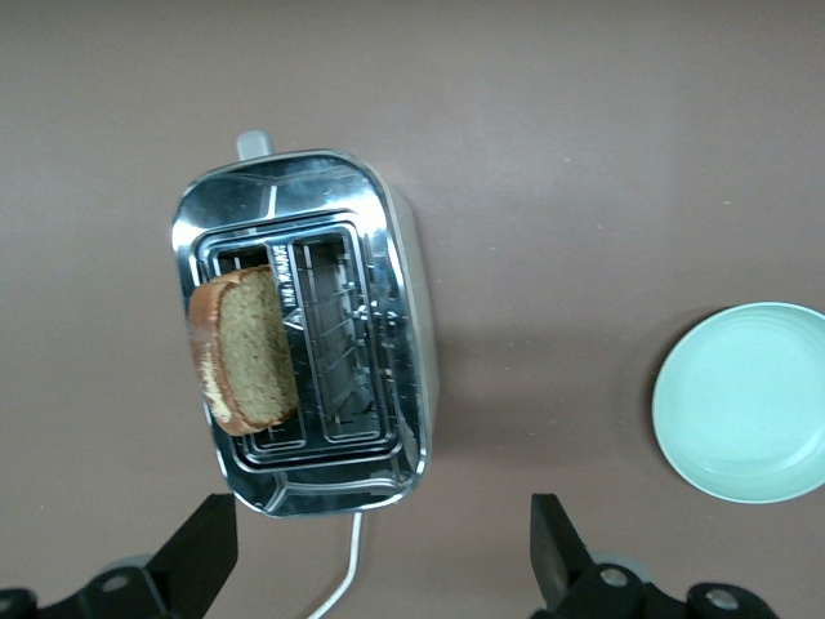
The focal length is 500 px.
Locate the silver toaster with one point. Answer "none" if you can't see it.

x=311, y=335

